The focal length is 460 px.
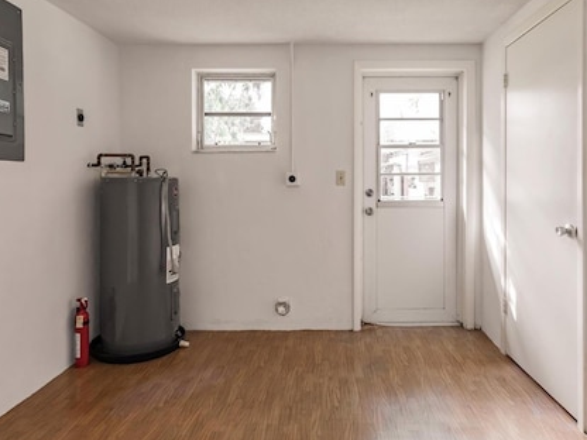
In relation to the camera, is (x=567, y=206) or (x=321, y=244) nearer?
(x=567, y=206)

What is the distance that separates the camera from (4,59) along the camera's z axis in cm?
245

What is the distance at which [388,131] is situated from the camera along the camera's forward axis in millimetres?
3759

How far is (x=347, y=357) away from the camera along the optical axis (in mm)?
3203

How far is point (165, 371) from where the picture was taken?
10.1 feet

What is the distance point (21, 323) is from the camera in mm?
2688

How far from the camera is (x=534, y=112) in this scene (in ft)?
8.42

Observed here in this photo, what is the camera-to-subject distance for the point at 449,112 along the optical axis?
3.67m

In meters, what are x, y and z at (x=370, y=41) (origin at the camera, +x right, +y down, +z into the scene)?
(0.61, -1.40, 3.46)

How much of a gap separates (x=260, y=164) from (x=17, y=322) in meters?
1.91

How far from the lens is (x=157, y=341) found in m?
3.32

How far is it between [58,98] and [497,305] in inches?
129

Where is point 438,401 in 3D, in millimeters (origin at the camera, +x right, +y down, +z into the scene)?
(802, 994, 2531)

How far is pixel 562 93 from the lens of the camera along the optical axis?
2.24m

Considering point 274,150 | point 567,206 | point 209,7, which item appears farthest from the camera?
point 274,150

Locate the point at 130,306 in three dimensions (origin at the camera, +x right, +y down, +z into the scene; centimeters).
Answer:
(-110, 58, 325)

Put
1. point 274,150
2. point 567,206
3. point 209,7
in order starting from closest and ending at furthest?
point 567,206, point 209,7, point 274,150

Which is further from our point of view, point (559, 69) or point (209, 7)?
point (209, 7)

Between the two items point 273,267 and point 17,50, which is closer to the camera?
point 17,50

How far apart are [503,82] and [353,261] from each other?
1.74 m

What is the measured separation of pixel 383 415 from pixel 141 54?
3188 mm

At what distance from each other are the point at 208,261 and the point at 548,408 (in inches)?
101

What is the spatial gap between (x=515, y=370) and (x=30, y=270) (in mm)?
2987
